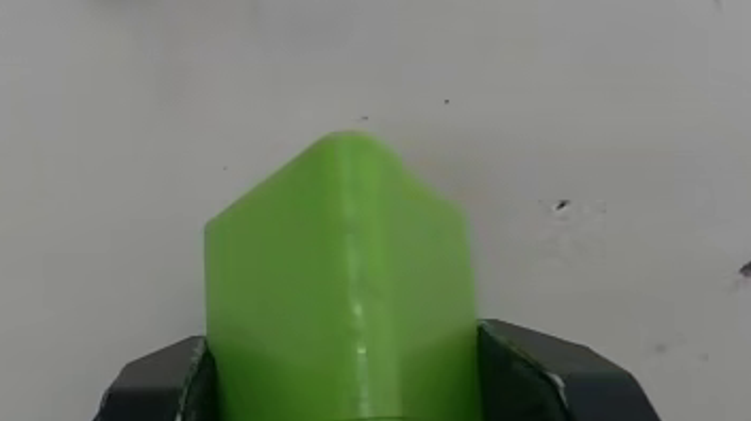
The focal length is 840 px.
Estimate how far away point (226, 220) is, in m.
0.096
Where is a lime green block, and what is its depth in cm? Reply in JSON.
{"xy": [343, 313], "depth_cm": 7.8}
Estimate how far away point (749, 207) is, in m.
0.108
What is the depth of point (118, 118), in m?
0.121
